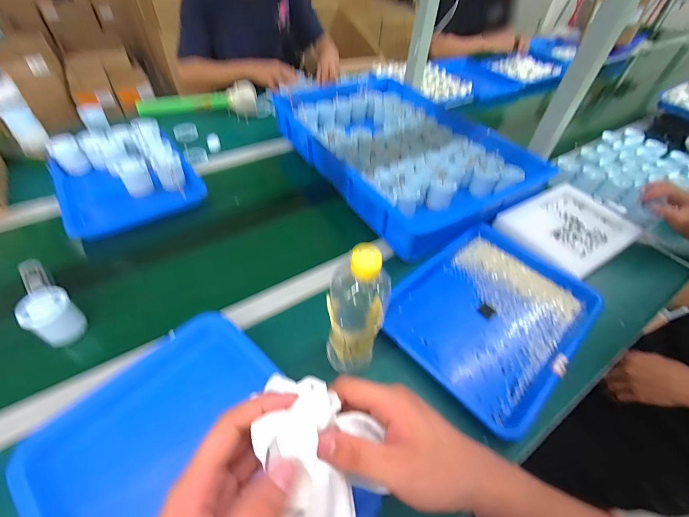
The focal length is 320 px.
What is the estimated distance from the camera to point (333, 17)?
160.9 centimetres

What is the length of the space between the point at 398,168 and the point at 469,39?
3.404ft

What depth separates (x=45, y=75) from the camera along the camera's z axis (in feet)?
5.866

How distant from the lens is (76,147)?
71.1 centimetres

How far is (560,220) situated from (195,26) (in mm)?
1243

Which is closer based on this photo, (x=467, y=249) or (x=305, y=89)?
(x=467, y=249)

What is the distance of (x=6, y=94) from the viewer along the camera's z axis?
66.9cm

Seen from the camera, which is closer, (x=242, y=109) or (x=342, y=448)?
(x=342, y=448)

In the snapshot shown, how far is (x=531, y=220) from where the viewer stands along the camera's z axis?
2.174 ft

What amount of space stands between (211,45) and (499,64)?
3.650 feet

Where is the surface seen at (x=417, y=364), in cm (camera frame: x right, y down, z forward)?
(10.3, 14.9, 44.5)

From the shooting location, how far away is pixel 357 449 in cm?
22.5

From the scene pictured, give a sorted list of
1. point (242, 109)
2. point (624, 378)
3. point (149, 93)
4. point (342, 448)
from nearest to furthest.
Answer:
point (342, 448) → point (624, 378) → point (242, 109) → point (149, 93)

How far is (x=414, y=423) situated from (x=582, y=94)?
0.703 meters

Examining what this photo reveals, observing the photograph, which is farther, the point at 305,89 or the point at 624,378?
the point at 305,89

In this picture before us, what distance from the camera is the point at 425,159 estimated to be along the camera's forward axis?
748 millimetres

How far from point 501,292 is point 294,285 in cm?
40.8

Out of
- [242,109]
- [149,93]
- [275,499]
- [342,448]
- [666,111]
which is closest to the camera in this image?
[275,499]

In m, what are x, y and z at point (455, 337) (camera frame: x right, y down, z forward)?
(0.175, 0.125, 0.499)

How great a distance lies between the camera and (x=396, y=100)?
0.954 m

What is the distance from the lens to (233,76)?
3.368 ft

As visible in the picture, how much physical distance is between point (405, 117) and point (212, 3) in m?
0.753

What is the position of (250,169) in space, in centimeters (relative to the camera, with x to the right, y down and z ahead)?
(-36.7, -34.6, 123.3)
